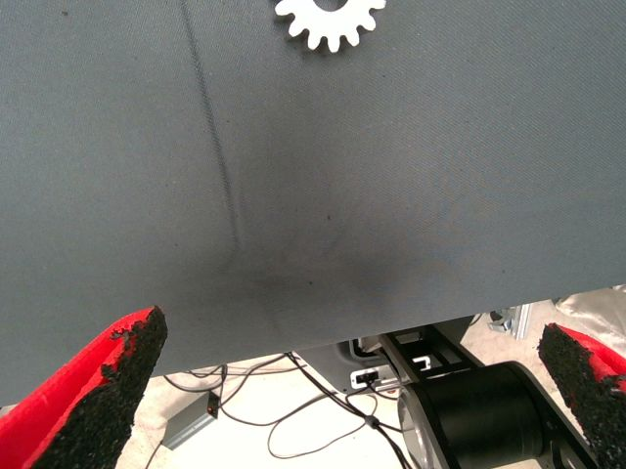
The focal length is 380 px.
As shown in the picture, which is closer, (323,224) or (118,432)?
(118,432)

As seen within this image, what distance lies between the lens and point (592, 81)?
17.9cm

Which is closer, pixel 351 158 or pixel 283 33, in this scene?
pixel 283 33

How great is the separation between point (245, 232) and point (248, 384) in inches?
47.46

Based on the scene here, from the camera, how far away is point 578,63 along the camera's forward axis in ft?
0.572

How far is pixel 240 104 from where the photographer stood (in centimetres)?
16.0

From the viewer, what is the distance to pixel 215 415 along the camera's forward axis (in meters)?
1.231

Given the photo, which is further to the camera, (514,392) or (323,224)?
(514,392)

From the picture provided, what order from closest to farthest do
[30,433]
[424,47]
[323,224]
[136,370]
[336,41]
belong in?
[30,433]
[136,370]
[336,41]
[424,47]
[323,224]

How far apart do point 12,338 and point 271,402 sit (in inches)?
48.49

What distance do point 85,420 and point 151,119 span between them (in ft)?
0.415

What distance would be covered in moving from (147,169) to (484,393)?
0.474m

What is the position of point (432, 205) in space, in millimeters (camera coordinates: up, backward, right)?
(17, -193, 57)

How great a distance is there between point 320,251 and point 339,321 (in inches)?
1.80

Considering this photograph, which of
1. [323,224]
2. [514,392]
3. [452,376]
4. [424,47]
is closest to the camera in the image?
[424,47]

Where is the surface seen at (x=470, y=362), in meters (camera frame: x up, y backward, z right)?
(-0.189, -0.578, 0.231)

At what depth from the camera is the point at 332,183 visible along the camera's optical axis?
18.1 cm

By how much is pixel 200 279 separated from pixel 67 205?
6.7 centimetres

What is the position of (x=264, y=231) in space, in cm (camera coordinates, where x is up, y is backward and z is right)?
(0.4, -18.5, -2.7)

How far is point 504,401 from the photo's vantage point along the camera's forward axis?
465mm

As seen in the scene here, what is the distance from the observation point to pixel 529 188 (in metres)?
0.197

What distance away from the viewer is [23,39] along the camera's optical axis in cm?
14.0

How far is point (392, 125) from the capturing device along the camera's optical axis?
0.174 metres
